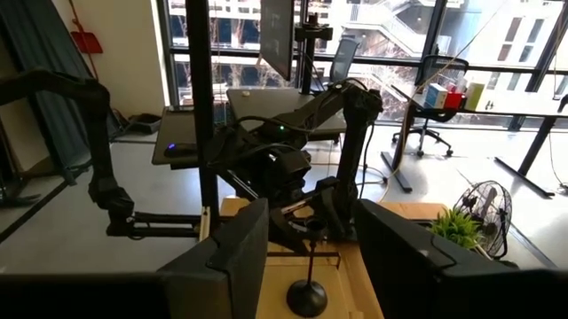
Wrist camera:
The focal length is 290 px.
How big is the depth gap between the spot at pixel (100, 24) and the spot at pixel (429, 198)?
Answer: approx. 0.60 metres
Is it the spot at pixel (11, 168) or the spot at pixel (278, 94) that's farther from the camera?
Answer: the spot at pixel (11, 168)
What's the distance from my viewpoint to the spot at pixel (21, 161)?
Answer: approx. 2.42 metres
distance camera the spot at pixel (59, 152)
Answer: approx. 2.47 metres
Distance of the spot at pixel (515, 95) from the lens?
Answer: approx. 2.73 metres
